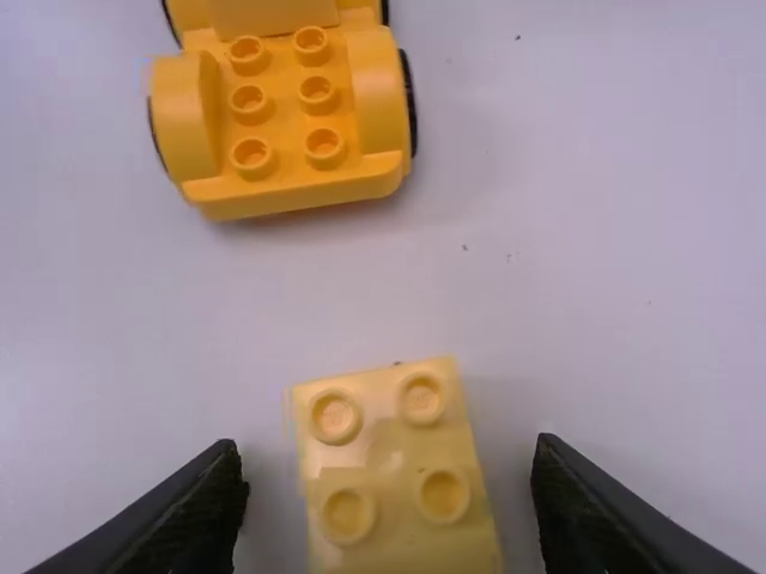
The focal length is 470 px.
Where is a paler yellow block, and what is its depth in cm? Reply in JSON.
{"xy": [391, 483], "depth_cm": 7.7}
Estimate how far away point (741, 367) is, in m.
0.105
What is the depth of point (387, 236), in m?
0.120
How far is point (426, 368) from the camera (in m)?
0.084
